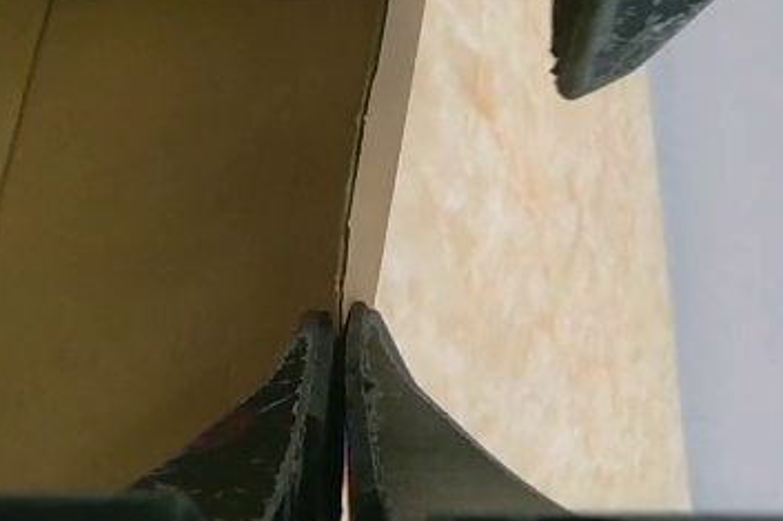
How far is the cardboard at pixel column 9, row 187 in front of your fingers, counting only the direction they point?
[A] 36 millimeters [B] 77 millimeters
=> B
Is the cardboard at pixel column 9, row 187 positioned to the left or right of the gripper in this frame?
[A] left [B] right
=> A
